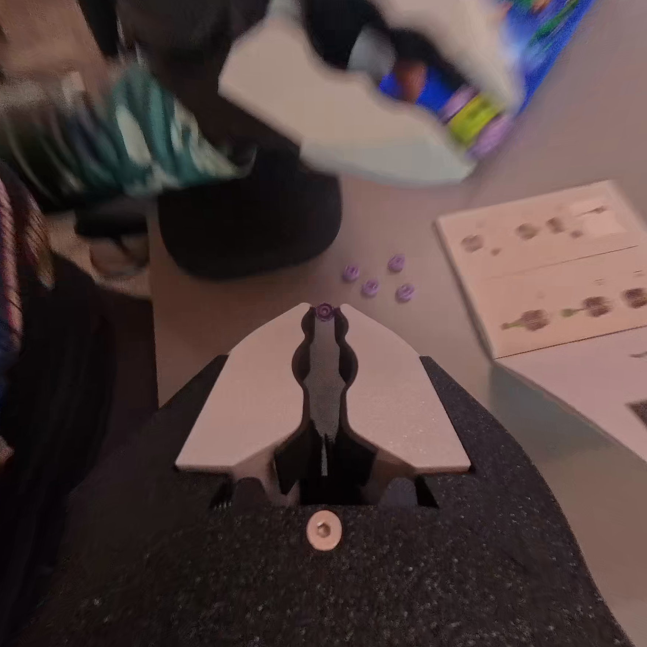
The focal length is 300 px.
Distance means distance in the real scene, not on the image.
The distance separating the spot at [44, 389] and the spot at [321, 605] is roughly 6.9 inches.
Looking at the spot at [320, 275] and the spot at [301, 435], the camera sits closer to the spot at [301, 435].
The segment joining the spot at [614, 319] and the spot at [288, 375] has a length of 7.4 inches.
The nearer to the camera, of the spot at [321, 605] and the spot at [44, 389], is the spot at [321, 605].
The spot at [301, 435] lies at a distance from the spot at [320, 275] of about 5.3 inches.
